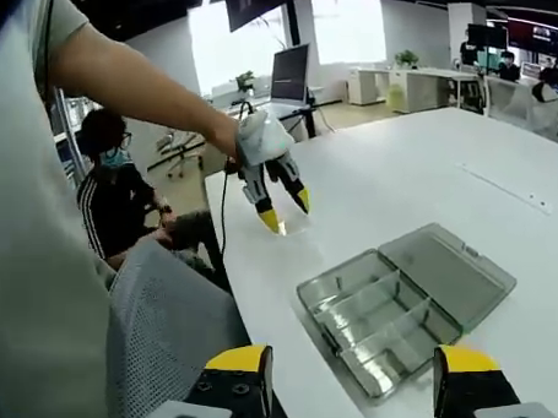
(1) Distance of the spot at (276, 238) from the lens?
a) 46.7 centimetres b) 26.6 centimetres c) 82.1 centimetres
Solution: a
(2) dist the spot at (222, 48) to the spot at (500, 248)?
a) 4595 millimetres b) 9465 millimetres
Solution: a
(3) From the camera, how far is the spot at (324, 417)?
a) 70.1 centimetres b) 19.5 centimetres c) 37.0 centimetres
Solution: b
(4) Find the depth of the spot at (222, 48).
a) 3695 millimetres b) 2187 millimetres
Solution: a
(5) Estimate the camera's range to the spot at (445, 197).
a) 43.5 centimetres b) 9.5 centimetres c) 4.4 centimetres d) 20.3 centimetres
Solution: a
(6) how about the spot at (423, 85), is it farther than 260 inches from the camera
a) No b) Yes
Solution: a
